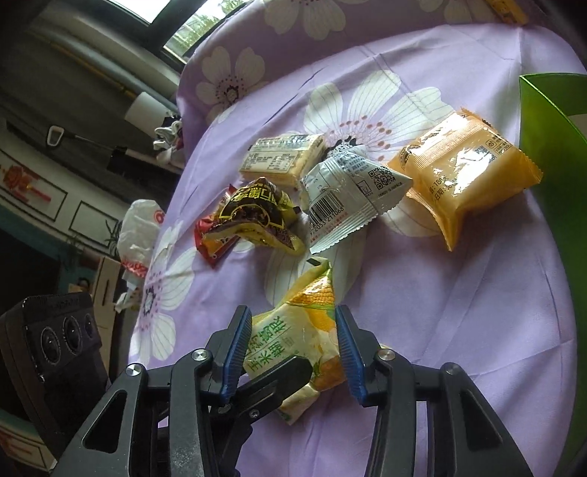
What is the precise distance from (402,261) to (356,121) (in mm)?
153

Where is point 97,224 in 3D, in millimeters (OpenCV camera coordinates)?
(-1819, -163, 1579)

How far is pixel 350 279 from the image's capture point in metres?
0.145

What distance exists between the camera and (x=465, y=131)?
0.102 m

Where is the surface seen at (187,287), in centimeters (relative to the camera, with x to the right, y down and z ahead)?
(-12.8, 5.8, 25.3)

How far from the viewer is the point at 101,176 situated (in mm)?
1420

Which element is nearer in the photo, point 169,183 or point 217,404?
point 217,404

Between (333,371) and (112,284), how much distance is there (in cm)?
206.9

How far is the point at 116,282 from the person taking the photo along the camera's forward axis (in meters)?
1.504

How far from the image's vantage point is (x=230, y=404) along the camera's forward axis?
77 mm

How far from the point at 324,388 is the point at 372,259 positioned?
8.4 cm

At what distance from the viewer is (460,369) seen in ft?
0.192

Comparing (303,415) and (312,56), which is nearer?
(303,415)

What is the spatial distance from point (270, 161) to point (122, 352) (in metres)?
2.025

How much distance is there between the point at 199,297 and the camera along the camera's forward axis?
23.2 cm

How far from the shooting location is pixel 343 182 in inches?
5.07

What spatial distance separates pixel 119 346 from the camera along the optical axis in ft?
4.369

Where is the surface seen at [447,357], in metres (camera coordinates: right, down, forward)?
(0.080, 0.060, 0.089)

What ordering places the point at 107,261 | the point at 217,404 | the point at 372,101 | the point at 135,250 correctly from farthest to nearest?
1. the point at 107,261
2. the point at 135,250
3. the point at 372,101
4. the point at 217,404

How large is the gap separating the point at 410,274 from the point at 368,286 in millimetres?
27

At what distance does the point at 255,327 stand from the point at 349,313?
0.162 feet

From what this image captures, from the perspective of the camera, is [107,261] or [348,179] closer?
[348,179]

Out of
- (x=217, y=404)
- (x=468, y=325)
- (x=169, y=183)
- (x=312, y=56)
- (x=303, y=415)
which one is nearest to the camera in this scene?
(x=217, y=404)
